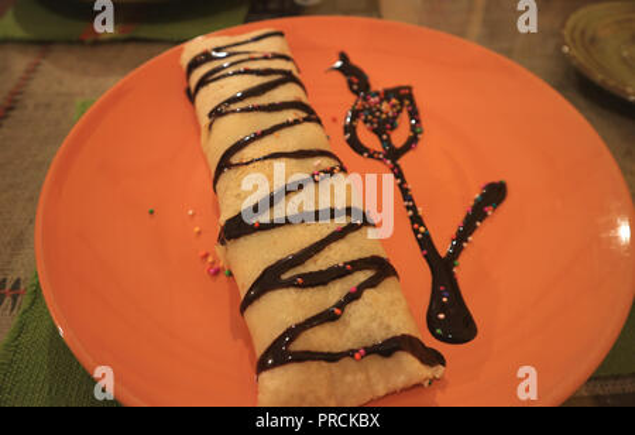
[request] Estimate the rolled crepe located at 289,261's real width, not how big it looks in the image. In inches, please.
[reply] 2.3 inches wide.
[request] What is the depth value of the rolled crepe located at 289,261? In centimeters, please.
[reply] 23.6 centimeters, roughly.
